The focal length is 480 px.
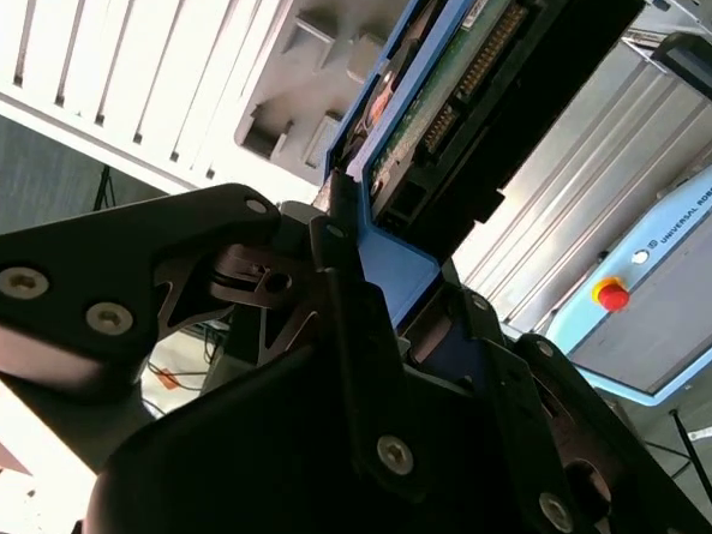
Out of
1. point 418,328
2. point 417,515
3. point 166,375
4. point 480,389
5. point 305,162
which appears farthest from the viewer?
point 166,375

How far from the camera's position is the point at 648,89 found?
1.496ft

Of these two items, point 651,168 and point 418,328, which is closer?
point 418,328

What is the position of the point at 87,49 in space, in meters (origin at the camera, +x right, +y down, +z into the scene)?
(-0.252, -0.204, 0.434)

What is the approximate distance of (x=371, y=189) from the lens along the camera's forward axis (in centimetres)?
14.9

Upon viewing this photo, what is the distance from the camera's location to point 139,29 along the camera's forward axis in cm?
42.6

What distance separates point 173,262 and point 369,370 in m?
0.041

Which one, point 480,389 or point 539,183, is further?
point 539,183

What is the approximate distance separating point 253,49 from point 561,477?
0.448 m

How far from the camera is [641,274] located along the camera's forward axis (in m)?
0.518

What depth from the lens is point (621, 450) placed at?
0.098 m

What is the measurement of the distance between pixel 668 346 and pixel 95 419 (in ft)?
2.210

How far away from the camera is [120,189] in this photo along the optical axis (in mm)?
1377

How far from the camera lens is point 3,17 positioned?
418 millimetres

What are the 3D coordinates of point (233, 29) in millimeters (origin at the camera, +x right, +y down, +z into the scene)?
(-112, -218, 427)

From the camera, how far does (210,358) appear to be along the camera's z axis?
4.622 ft

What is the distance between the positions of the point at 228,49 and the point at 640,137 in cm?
41.6

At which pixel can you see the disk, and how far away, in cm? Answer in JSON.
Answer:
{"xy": [471, 82], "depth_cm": 11.6}
